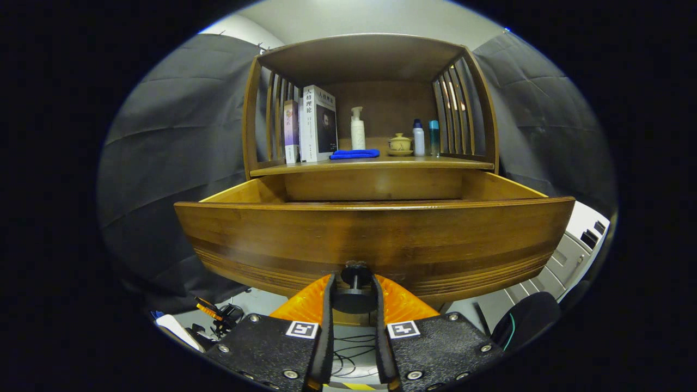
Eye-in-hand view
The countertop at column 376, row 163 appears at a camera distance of 314 mm.
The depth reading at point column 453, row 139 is 450 mm.
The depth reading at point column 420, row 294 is 159 mm.
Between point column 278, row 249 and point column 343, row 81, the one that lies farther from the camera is point column 343, row 81.
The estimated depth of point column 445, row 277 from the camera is 153 mm.
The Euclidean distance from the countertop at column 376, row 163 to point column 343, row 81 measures 518 mm.
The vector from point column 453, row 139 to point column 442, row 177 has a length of 179 mm.
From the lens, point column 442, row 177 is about 404 mm away.
